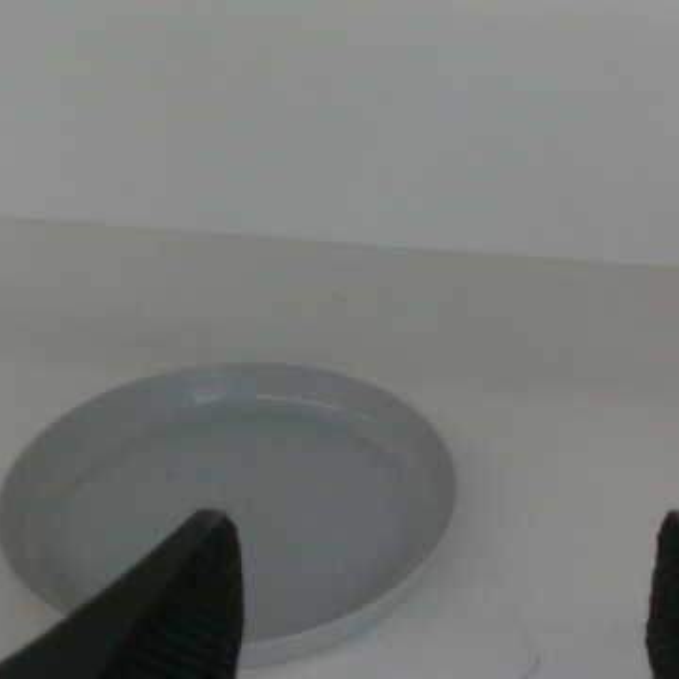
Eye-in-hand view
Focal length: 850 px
- the grey bowl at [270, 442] approach depth from the fingertips (m): 0.277
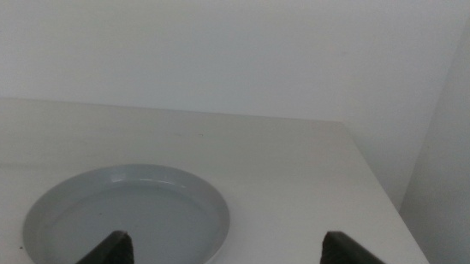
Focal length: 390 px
- the grey bowl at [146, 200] approach depth from the fingertips (m): 0.278
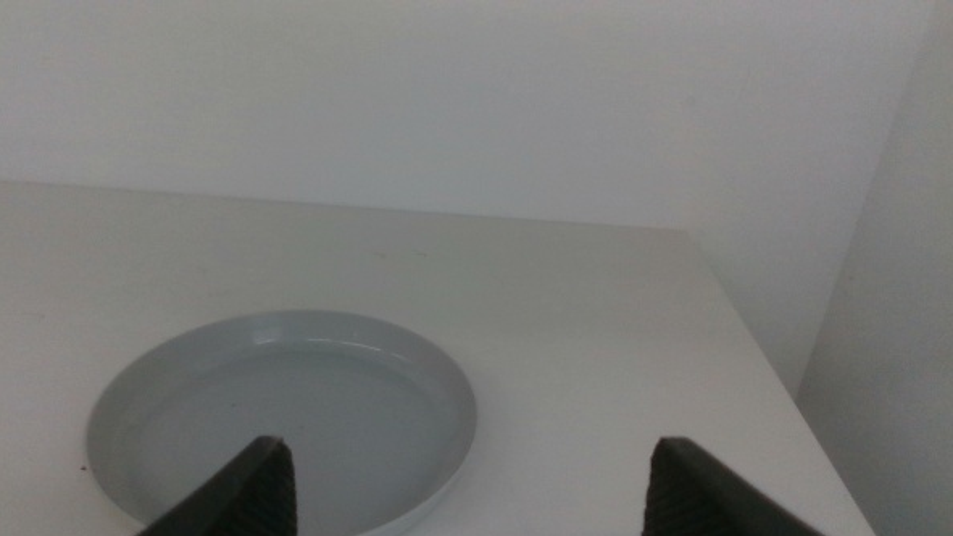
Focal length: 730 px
- the grey bowl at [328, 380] approach depth from the fingertips (m): 0.276
